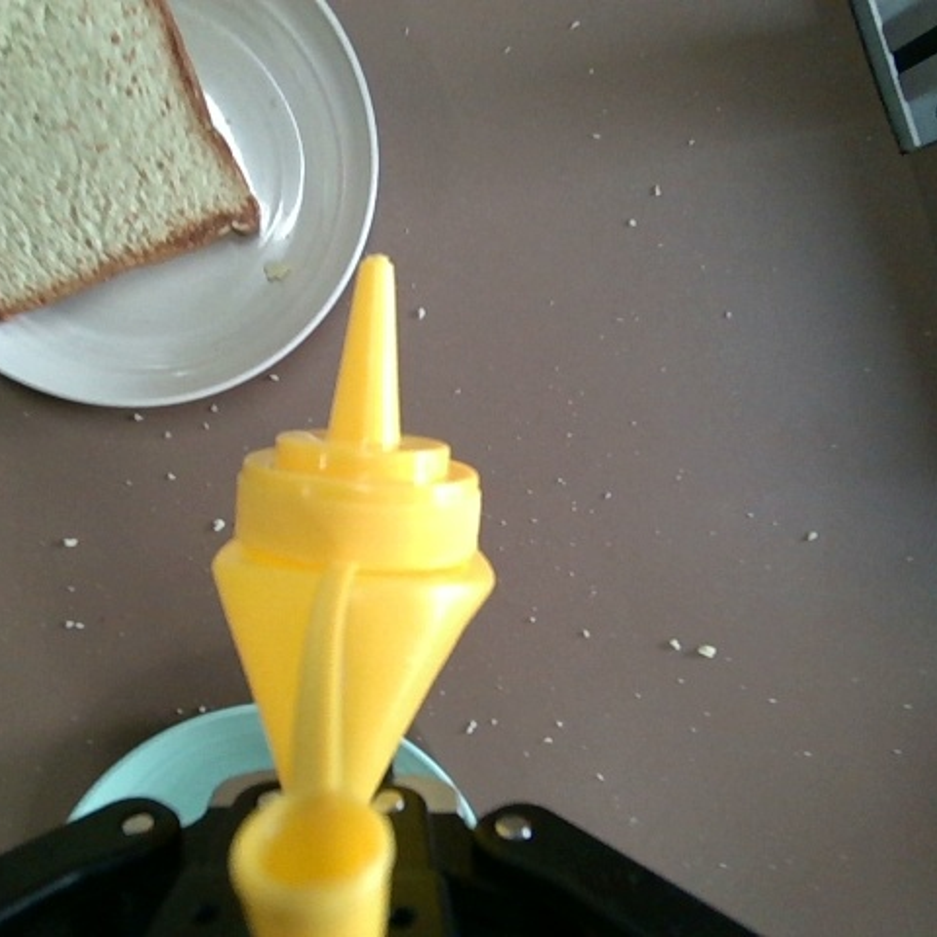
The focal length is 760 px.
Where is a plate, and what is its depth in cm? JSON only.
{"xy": [178, 330], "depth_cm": 32.1}
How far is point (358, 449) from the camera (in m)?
0.117
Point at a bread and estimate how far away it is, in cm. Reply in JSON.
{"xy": [53, 118], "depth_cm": 28.2}
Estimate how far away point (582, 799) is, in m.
0.372
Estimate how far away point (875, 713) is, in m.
0.390
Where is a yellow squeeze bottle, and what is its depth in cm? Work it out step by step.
Pixel: (352, 574)
Edge pixels: (214, 563), (458, 640)
Size in pixels = √((458 - 214)² + (640 - 563)²) = 256 px
Real size ≈ 4.0 cm
Distance = focal length × real size / size in pixels = 760 × 4.0 / 256 = 11.9 cm
